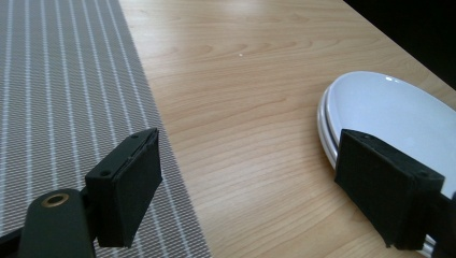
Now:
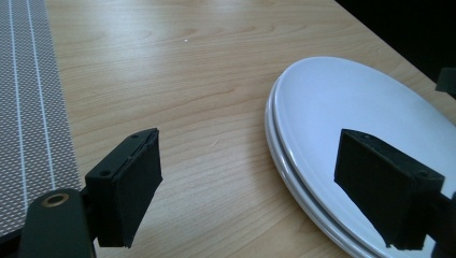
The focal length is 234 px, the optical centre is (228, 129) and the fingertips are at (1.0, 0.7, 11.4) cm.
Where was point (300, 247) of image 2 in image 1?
[354, 233]
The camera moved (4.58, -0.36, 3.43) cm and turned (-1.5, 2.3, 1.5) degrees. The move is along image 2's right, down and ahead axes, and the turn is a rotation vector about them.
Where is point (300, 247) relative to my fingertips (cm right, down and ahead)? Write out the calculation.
Same point in image 1: (354, 233)
Lens distortion: small
With the camera's turn undone = (354, 233) rotated by (1.5, -2.3, -1.5) degrees = (343, 221)
Disparity in x = 343 - 300 = 43 px
Pixels from centre = 343 - 228 = 115 px
Depth = (focal length * move right - pixels from centre * move ahead) / disparity = (234 * 4.58 - 115 * 3.43) / 43 = (1071.72 - 394.45) / 43 = 677.27 / 43 = 15.8 cm
Right of the camera = (x - centre x) * depth / focal length = (300 - 228) * 15.8 / 234 = 4.9 cm
Down from the camera = (y - centre y) * depth / focal length = (247 - 129) * 15.8 / 234 = 8.0 cm
Offset = (right, down, depth) - fingertips = (4.9, 8.0, 15.8) - (1.0, 0.7, 11.4) = (3.9, 7.3, 4.4) cm
Between the fingers? no
